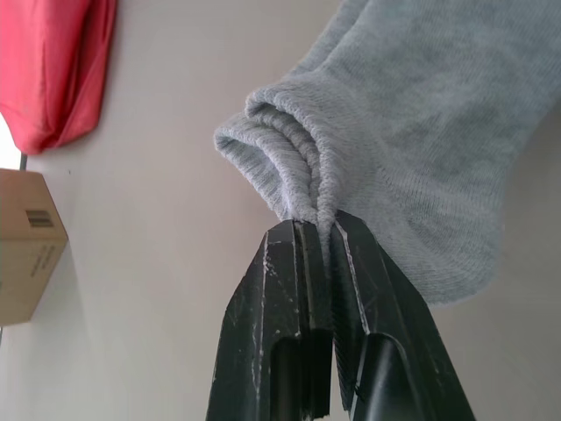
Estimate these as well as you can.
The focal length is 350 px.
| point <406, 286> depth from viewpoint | 65 mm |
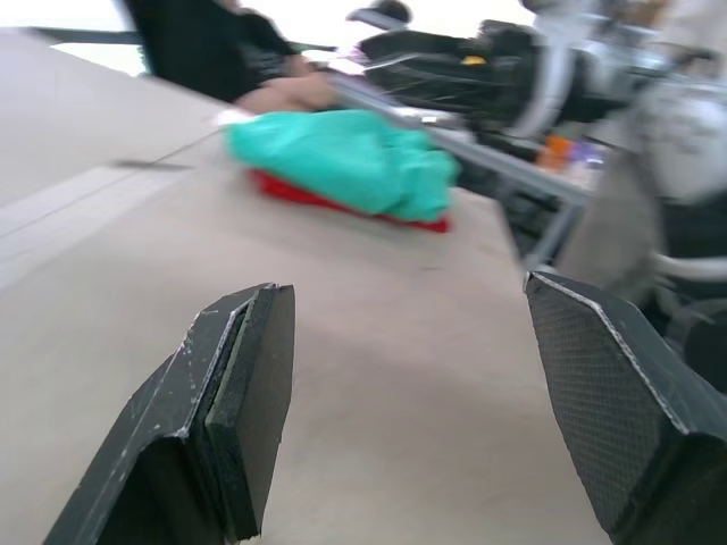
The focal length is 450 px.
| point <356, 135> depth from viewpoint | 493 mm |
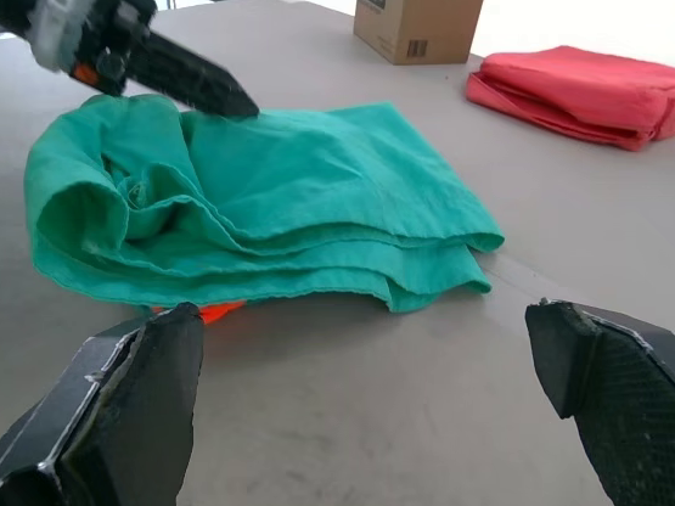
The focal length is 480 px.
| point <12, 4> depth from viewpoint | 253 mm |
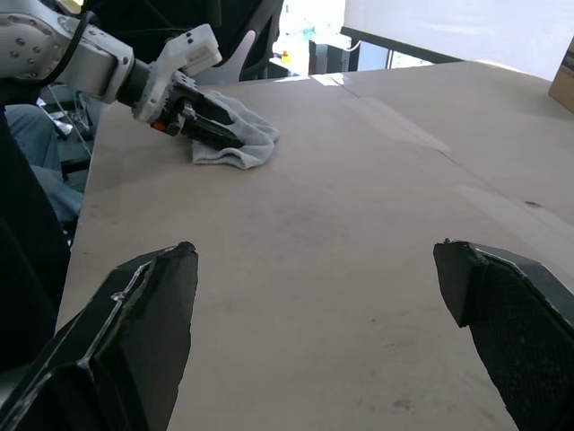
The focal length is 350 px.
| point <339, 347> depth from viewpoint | 211 mm |
